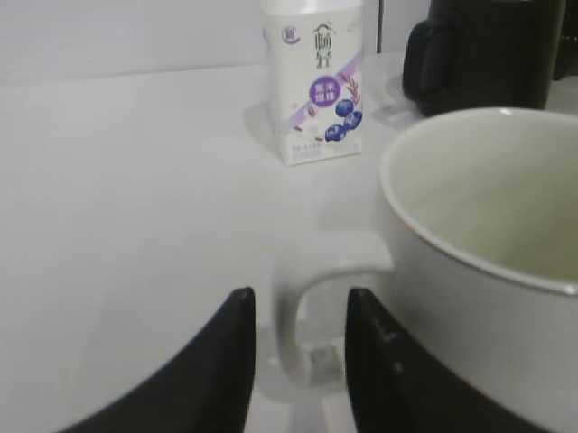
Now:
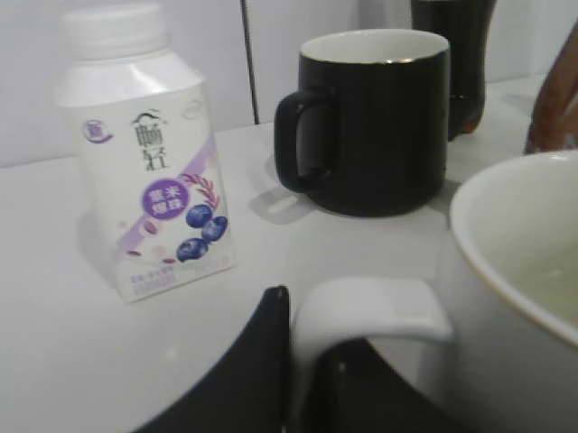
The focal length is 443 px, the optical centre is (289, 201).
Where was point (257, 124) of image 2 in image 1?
[380, 53]
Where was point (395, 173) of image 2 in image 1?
[501, 95]
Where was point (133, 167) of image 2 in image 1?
[308, 64]
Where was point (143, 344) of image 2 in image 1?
[299, 188]
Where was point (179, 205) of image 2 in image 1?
[332, 97]
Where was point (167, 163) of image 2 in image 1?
[330, 64]
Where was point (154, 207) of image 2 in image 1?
[316, 96]
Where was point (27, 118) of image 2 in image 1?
[200, 35]
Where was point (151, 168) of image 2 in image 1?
[319, 66]
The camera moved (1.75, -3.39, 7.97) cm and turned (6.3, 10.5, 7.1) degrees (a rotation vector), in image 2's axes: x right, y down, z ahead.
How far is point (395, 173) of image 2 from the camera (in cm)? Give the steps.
Match in image 1: (501, 95)
Lens distortion: small
Without the rotation = (501, 95) rotated by (-6.3, -10.5, -7.1) degrees = (395, 132)
Disparity in y = 132 - 173 = -41 px
Pixels from centre = 132 - 201 = -69 px
Depth = (focal length * move down - pixels from centre * move ahead) / disparity = (443 * (-3.39) - (-69) * 7.97) / (-41) = (-1501.77 - (-549.93)) / (-41) = -951.84 / (-41) = 23.2 cm
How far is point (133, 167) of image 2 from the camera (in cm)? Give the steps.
Match in image 1: (308, 64)
Lens distortion: small
Without the rotation = (308, 64) rotated by (-6.3, -10.5, -7.1) degrees = (213, 118)
Disparity in x = 213 - 133 = 80 px
Pixels from centre = 213 - 289 = -76 px
Depth = (focal length * move right - pixels from centre * move ahead) / disparity = (443 * 1.75 - (-76) * 7.97) / 80 = (775.25 - (-605.72)) / 80 = 1380.97 / 80 = 17.3 cm
